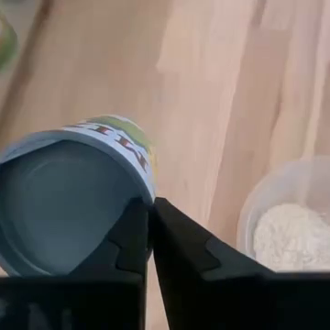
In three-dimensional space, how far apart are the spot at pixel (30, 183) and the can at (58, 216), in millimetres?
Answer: 17 millimetres or so.
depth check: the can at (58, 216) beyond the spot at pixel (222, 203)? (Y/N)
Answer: N
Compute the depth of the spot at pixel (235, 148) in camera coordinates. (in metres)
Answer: Looks like 0.339 metres.
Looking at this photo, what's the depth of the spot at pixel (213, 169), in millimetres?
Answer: Roughly 332 millimetres.
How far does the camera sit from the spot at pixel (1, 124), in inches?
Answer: Somewhere near 12.6 inches.
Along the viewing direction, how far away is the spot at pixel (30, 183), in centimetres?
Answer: Close to 11.1 centimetres.
